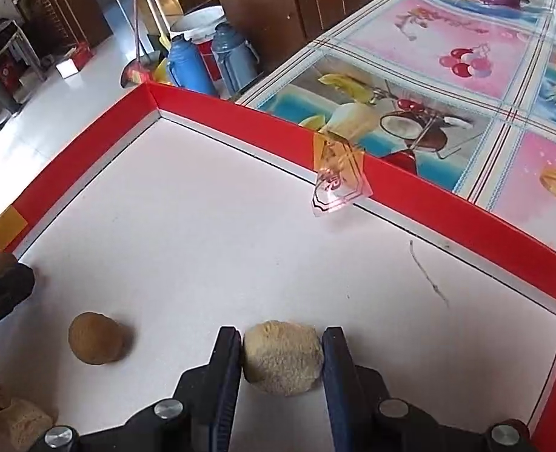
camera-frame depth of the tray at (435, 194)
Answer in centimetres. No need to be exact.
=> 13 centimetres.
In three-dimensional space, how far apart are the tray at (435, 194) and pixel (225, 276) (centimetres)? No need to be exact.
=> 9 centimetres.
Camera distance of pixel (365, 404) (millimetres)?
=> 81 millimetres.
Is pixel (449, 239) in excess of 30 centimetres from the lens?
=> No.
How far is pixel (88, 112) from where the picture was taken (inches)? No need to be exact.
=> 79 inches.
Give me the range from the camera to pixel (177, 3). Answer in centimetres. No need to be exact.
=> 165 centimetres.
